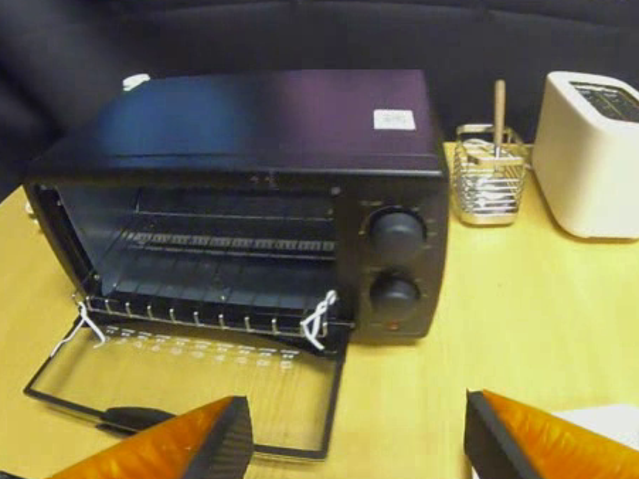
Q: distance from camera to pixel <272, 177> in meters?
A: 0.294 m
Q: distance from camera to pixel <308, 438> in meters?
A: 0.322 m
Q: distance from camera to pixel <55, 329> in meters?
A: 0.437 m
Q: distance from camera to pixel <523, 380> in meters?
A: 0.339 m
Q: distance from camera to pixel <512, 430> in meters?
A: 0.112 m
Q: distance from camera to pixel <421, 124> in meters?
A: 0.341 m
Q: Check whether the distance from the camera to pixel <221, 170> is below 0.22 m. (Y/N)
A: N
